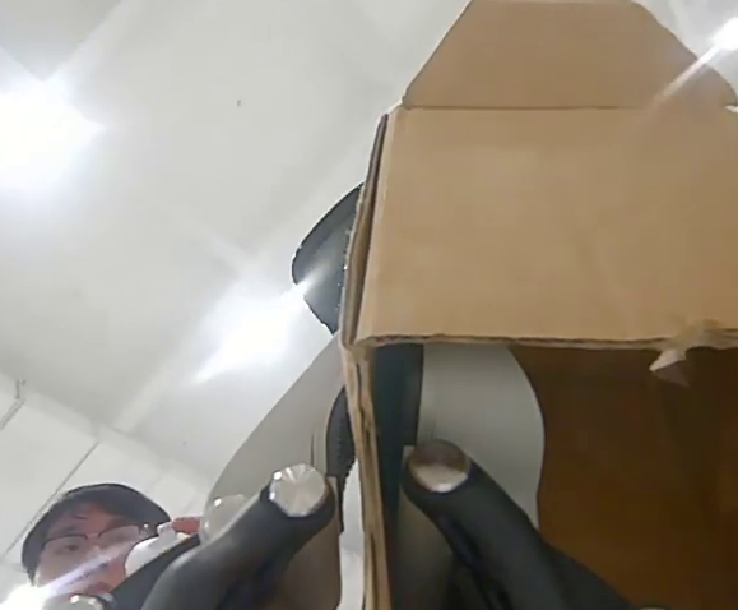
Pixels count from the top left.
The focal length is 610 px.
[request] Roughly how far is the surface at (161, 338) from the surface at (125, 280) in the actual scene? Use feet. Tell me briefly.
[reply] approx 1.7 feet
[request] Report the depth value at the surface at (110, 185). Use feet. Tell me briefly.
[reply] About 12.7 feet from the camera.
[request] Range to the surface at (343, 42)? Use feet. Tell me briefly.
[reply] Roughly 12.3 feet from the viewpoint.
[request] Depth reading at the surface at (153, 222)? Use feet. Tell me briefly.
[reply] Its depth is about 13.2 feet.
